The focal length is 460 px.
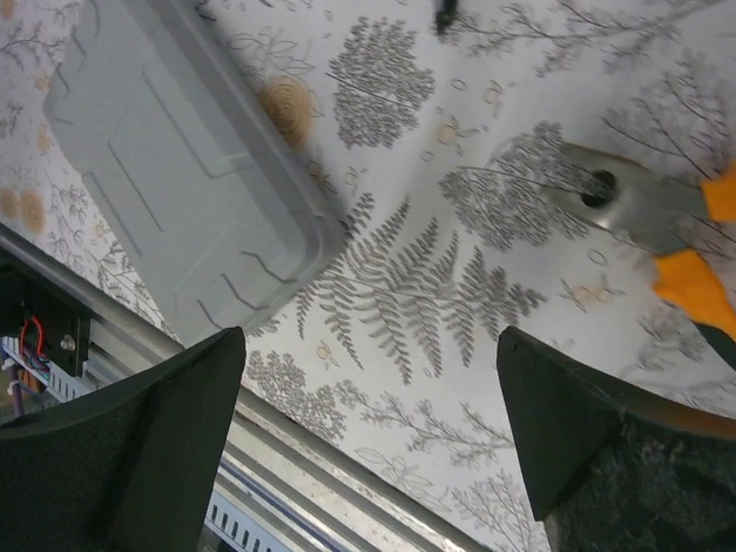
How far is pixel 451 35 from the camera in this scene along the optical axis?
0.21 metres

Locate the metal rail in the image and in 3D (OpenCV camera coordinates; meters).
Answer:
(343,487), at (-0.016, 0.135, 0.291)

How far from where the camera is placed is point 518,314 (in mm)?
217

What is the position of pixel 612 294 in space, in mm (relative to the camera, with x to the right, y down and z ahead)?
(105, 8, 196)

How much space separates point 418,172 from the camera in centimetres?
22.8

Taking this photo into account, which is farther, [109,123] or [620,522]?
[109,123]

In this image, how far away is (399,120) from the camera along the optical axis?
22.8cm

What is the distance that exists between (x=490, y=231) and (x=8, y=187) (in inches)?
17.20

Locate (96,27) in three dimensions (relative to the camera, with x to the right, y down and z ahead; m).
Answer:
(-0.147, -0.135, 0.249)

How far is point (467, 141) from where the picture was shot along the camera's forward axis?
0.701 feet

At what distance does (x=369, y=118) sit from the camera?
0.23m

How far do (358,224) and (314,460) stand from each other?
159 mm

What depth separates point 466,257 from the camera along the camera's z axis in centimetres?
22.4

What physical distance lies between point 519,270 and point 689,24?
0.368 feet

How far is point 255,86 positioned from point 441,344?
7.10 inches

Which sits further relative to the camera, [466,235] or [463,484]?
[463,484]

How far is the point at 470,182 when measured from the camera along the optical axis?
0.22 m

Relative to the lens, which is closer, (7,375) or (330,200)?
(330,200)
